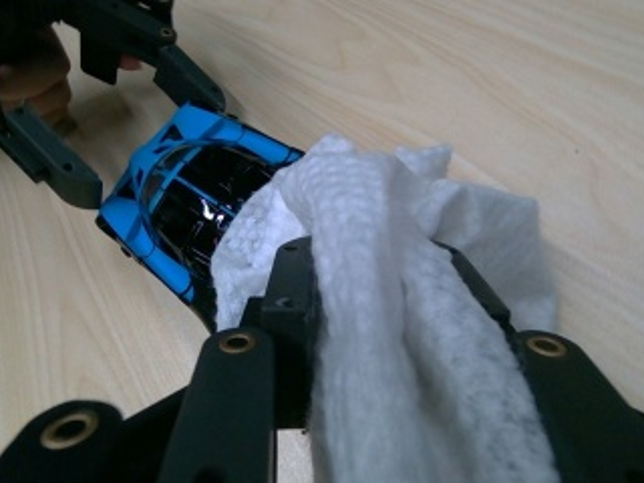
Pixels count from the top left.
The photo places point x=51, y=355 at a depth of 0.18 m.
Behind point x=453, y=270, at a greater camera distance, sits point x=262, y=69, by 0.15 m.
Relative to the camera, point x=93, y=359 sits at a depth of 0.17 m.
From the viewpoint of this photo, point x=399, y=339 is 0.07 m away.
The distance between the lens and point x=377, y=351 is 0.07 m.
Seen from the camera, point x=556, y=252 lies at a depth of 0.12 m.
